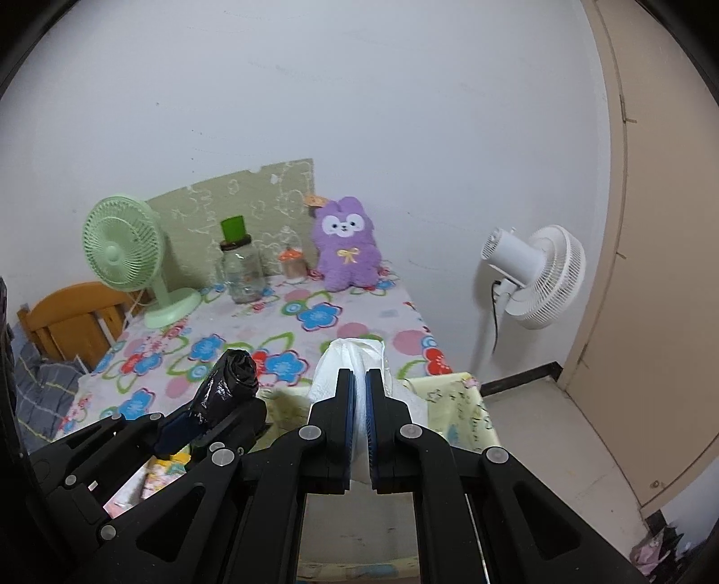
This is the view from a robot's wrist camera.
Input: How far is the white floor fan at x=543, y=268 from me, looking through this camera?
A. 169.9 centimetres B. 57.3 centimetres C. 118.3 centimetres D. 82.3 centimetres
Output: B.
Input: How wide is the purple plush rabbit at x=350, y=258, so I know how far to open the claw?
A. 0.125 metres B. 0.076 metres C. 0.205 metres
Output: A.
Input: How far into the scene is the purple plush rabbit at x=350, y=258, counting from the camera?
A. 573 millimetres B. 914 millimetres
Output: A.
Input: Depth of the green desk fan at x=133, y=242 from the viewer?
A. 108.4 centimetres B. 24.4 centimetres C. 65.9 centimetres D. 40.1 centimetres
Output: D.
